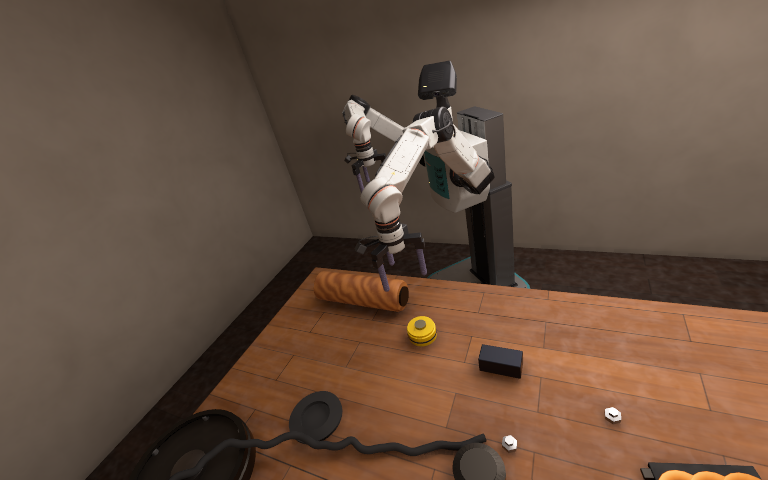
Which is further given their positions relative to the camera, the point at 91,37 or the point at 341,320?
the point at 91,37

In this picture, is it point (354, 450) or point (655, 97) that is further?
point (655, 97)

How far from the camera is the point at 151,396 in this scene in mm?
2180

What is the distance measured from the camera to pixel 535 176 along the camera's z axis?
2.352 metres

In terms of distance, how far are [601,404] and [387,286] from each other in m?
0.588

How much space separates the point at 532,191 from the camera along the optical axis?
2417 mm

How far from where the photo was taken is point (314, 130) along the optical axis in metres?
2.807

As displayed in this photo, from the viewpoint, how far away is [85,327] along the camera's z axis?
185.8 centimetres

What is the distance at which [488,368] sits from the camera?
1.008 m

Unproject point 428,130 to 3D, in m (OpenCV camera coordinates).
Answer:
(0.129, -0.317, 1.071)

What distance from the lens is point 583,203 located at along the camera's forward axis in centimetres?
233.2

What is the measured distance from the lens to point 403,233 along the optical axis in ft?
3.179

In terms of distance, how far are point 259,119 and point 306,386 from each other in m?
2.310

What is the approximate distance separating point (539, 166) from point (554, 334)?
150.8 cm

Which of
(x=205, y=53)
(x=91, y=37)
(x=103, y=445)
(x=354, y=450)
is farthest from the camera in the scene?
(x=205, y=53)

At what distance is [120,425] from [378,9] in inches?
108.46

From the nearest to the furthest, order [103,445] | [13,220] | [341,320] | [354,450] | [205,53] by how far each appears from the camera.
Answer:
1. [354,450]
2. [341,320]
3. [13,220]
4. [103,445]
5. [205,53]

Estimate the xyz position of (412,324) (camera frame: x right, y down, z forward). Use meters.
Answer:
(0.090, 0.267, 1.168)

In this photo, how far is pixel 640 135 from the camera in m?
2.001

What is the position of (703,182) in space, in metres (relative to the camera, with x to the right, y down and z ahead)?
(1.740, -0.313, 2.013)

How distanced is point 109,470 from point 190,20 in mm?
2581

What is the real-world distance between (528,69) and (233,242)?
2.201 meters

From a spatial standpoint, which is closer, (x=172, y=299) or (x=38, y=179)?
(x=38, y=179)
